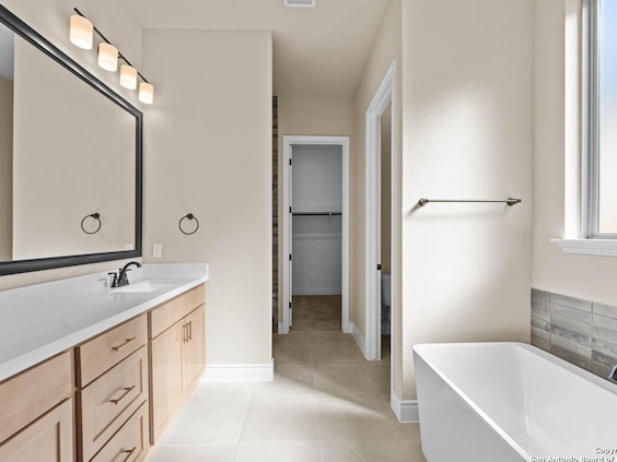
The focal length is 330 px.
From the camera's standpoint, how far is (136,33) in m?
2.56

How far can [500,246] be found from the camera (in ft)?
6.77

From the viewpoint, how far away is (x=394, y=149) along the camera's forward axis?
7.27 ft

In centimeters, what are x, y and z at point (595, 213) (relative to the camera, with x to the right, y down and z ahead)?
(148, -9, 174)

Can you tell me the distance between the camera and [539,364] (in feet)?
5.61

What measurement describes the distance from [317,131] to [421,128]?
2.08 metres

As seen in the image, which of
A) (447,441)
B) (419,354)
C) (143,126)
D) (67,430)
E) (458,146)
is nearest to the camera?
(67,430)

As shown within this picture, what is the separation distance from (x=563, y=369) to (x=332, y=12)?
8.77 ft

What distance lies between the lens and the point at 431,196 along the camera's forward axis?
2046 millimetres

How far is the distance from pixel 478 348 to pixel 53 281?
2.28 m

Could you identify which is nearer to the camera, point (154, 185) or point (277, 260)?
point (154, 185)

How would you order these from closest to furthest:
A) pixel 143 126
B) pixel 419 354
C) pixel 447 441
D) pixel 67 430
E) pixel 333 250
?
pixel 67 430, pixel 447 441, pixel 419 354, pixel 143 126, pixel 333 250

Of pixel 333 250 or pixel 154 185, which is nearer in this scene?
pixel 154 185

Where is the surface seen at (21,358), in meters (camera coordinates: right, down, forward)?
(-0.75, 0.33, 0.87)

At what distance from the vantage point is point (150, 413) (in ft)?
5.50

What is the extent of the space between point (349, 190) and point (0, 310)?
3.19 metres

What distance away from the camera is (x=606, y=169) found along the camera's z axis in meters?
1.70

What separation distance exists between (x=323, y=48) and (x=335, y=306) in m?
3.50

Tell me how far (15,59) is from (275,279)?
9.10 ft

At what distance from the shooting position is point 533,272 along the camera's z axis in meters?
2.07

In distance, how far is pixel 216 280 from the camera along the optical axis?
2.67m

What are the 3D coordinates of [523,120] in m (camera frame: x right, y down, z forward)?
(1.32, -0.68, 2.06)

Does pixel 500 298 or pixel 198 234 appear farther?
pixel 198 234
